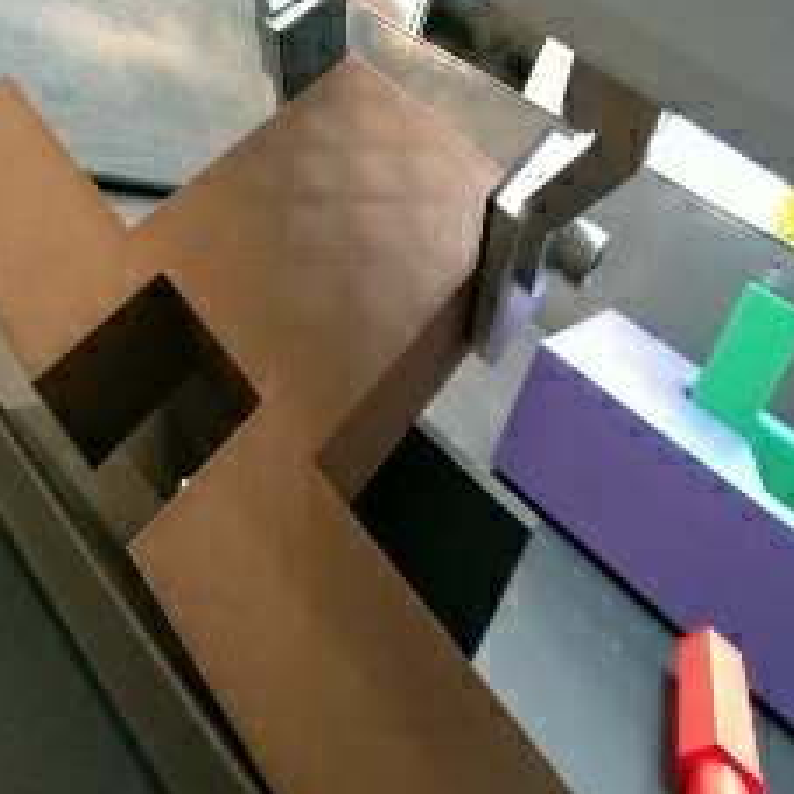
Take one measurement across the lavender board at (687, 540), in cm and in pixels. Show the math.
Actual span ≈ 7.1 cm
Endpoints: (643, 592), (754, 462)
Span in the image = √((754 - 643)² + (592 - 462)²) = 171 px
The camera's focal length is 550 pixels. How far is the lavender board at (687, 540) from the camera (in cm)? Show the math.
Distance from the camera = focal length · actual span / span in the image = 550 · 7.1 / 171 = 22.8 cm
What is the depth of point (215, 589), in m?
0.090
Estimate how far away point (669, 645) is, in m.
0.217
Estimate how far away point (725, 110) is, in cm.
6.1
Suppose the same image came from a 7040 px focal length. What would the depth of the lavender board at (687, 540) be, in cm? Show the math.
Distance from the camera = focal length · actual span / span in the image = 7040 · 7.1 / 171 = 292.3 cm
